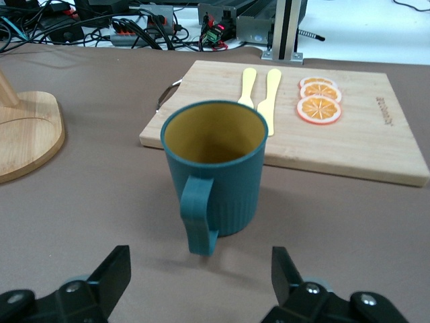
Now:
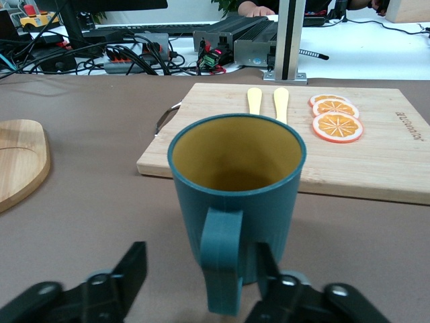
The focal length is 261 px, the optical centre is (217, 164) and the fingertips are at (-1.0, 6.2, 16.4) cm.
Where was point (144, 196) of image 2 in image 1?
[145, 164]
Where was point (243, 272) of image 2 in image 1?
[218, 225]
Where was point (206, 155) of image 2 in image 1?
[194, 134]
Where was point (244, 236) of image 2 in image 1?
[216, 198]
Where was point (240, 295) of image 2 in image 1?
[212, 241]
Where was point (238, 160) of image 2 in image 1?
[221, 138]
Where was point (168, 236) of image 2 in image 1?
[163, 198]
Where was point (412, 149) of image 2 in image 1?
[381, 132]
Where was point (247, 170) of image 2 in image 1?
[229, 146]
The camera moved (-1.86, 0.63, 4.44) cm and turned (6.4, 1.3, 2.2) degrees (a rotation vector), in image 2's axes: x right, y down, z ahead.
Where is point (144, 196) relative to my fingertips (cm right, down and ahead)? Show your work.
In image 1: (145, 164)
Lens distortion: small
Corrected for the turn = (145, 164) rotated by (-6.4, -1.3, -2.2) degrees = (139, 196)
Shift in x = 139 - 144 = -5 px, too small to triangulate
Estimated depth ≈ 26.6 cm
Right of the camera = (x - centre x) · depth / focal length = (144 - 217) · 26.6 / 261 = -7.4 cm
Down from the camera = (y - centre y) · depth / focal length = (196 - 164) · 26.6 / 261 = 3.3 cm
Offset = (right, down, depth) - fingertips = (-7.4, 3.3, 26.6) - (-1.0, 6.2, 16.4) = (-6.4, -2.9, 10.2) cm
Between the fingers? no
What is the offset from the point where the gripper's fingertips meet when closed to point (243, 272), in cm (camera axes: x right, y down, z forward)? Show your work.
In image 1: (218, 225)
Lens distortion: small
Corrected for the turn = (218, 225) rotated by (-6.4, -1.3, -2.2) degrees = (215, 257)
Shift in x = 215 - 243 = -28 px
Pixels from centre = 215 - 217 = -2 px
Depth = (focal length · move right - pixels from centre · move ahead) / shift = (261 · (-1.86) - (-2) · 4.44) / (-28) = (-485.46 - (-8.88)) / (-28) = -476.58 / (-28) = 17.0 cm
Right of the camera = (x - centre x) · depth / focal length = (243 - 217) · 17.0 / 261 = 1.7 cm
Down from the camera = (y - centre y) · depth / focal length = (272 - 164) · 17.0 / 261 = 7.0 cm
Offset = (right, down, depth) - fingertips = (1.7, 7.0, 17.0) - (-1.0, 6.2, 16.4) = (2.7, 0.8, 0.6) cm
Between the fingers? maybe
